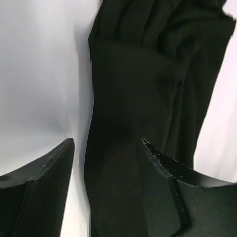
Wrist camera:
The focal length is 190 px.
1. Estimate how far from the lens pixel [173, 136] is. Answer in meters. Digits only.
0.219
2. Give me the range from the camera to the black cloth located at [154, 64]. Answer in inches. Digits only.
6.5
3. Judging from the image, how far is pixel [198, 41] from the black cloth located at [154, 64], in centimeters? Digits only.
6.0
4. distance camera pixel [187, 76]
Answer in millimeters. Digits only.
197
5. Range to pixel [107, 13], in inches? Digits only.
5.4
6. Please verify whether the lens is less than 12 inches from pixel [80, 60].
Yep.
